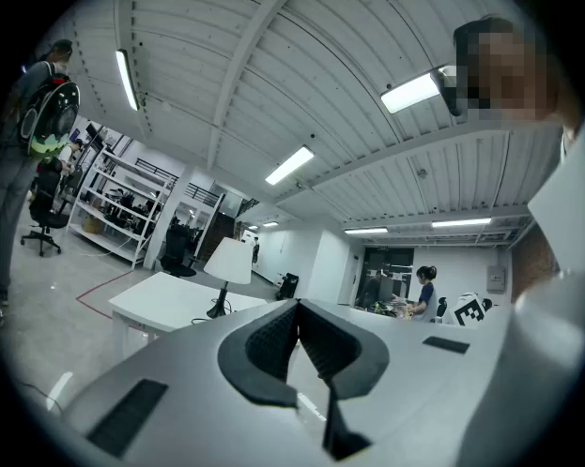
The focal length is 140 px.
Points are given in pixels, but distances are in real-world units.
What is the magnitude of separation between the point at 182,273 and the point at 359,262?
196.98 inches

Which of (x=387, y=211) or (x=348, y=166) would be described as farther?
(x=387, y=211)

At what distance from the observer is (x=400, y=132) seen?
1.240 metres

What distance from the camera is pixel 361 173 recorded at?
2174 millimetres

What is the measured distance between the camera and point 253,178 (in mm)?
3404

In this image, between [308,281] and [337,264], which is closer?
[308,281]

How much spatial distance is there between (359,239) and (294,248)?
2.337m

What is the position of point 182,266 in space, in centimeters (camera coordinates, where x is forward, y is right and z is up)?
(220.0, -201.2, -61.5)

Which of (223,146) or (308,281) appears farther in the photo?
(308,281)

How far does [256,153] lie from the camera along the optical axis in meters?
2.392

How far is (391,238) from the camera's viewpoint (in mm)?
3959

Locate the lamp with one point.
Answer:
(228,266)

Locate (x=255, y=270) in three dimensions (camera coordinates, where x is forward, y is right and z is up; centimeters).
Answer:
(594.0, -158.7, -161.0)

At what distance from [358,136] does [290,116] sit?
94.2 centimetres

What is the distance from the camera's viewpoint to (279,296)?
3.981 metres

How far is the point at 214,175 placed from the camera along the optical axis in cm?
320.5

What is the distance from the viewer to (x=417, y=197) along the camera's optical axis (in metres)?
2.116

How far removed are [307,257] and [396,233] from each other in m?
2.658
